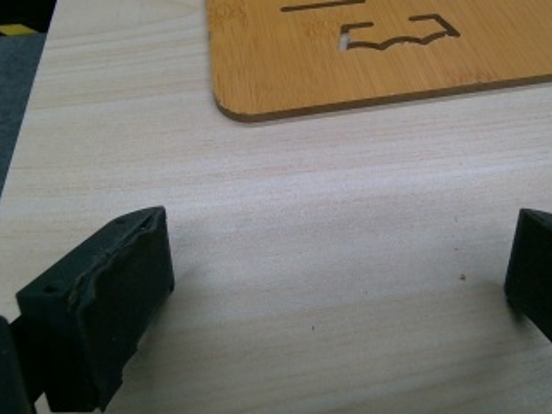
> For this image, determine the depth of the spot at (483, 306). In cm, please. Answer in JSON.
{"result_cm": 9.5}
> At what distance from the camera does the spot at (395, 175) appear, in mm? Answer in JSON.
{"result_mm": 116}
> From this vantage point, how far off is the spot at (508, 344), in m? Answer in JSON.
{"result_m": 0.090}
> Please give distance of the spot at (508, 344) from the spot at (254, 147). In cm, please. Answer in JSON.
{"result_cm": 9.2}
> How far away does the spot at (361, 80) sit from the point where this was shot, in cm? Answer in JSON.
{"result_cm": 13.2}
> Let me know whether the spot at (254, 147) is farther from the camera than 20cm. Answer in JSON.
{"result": false}
